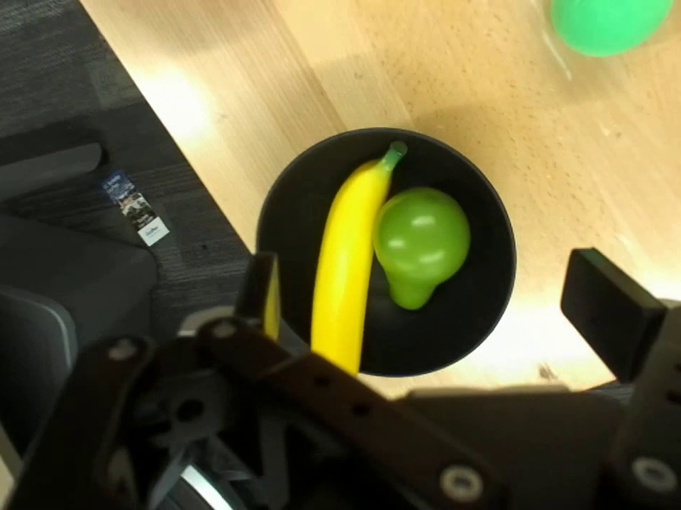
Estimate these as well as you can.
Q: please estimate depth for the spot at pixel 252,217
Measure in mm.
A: Looks like 432 millimetres.
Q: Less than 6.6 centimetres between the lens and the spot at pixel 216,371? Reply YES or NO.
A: NO.
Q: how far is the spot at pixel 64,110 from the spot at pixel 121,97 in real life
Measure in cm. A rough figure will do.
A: Best guess: 17 centimetres.
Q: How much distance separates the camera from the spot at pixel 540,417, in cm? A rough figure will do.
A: That's 9 centimetres.
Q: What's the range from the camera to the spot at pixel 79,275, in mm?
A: The depth is 1188 millimetres.
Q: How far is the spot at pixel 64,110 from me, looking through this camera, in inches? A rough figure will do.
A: Close to 52 inches.
